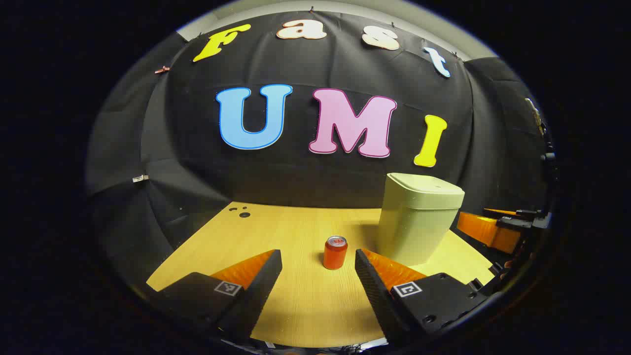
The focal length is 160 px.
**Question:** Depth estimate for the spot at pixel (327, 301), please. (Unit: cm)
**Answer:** 28.3 centimetres from the camera.

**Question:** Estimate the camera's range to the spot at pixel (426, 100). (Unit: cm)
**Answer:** It's about 49.0 centimetres away.

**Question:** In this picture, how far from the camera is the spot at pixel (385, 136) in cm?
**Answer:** 60.6 centimetres from the camera.

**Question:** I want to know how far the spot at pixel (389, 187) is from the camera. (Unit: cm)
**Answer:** Somewhere near 42.7 centimetres.

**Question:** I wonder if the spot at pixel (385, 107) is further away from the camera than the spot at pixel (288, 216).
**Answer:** no

